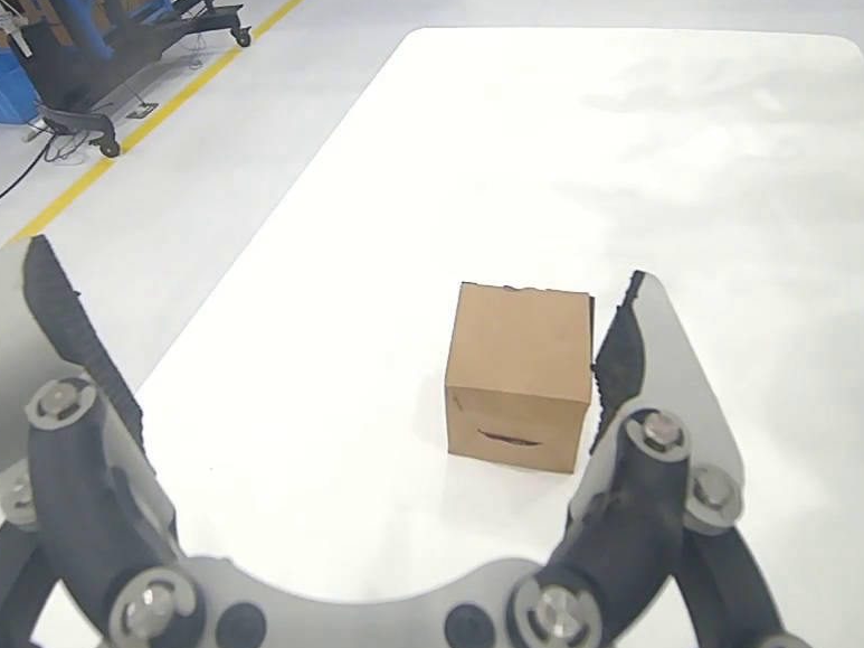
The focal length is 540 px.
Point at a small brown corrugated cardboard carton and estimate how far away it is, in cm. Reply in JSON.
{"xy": [521, 353], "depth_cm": 30.7}
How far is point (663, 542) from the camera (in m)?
0.069
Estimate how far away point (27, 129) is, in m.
2.585
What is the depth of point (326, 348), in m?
0.439
